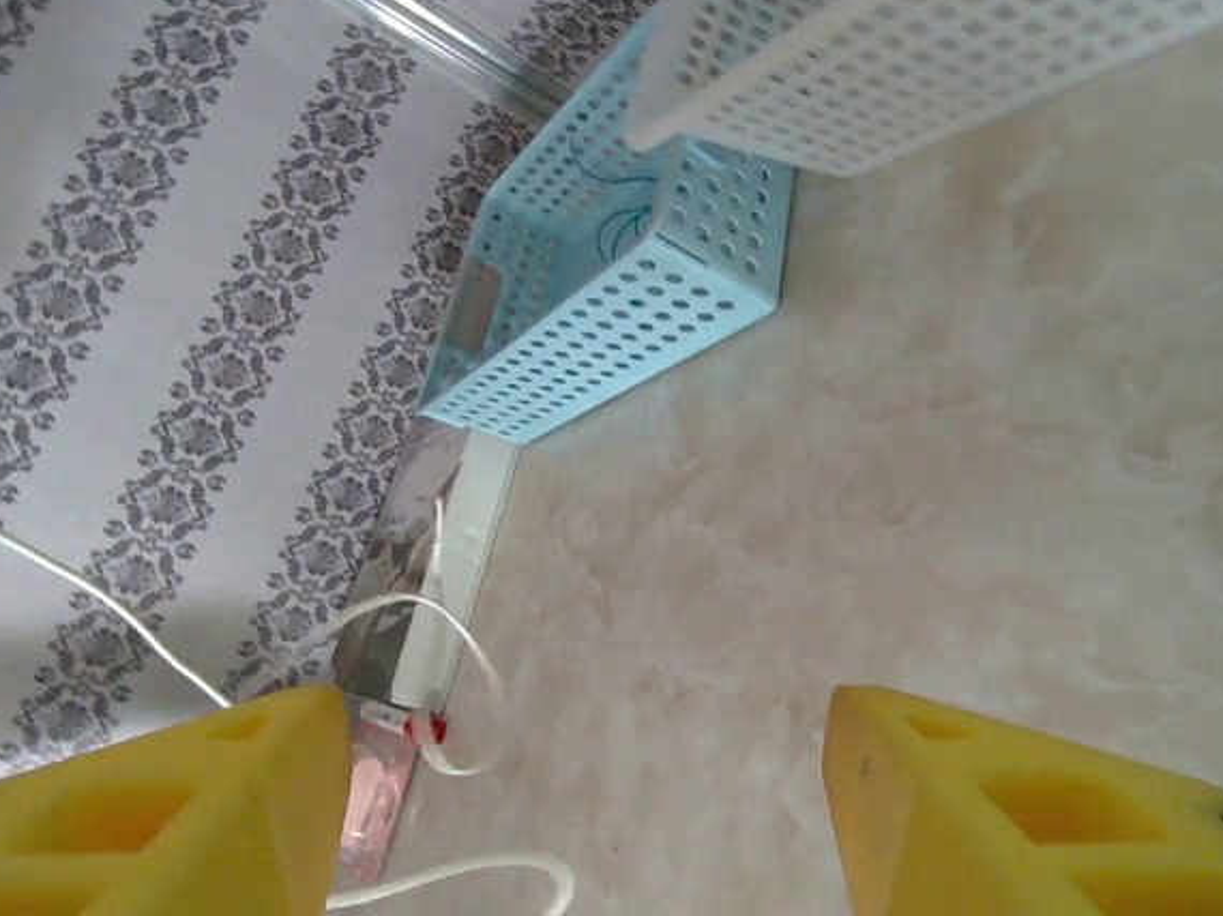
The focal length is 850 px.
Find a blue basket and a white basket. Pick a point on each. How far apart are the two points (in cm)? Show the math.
Blue basket: pixel (685, 252), depth ≈ 37.8 cm
White basket: pixel (844, 26), depth ≈ 25.6 cm
Offset across the image ≈ 5.7 cm
Depth offset = 37.8 − 25.6 = 12.2 cm
Total distance = √(offset across the image² + depth offset²) = √(5.7² + 12.2²) = 13.5 cm
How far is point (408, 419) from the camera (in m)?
0.78
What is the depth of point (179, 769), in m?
0.07
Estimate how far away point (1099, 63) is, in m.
0.28
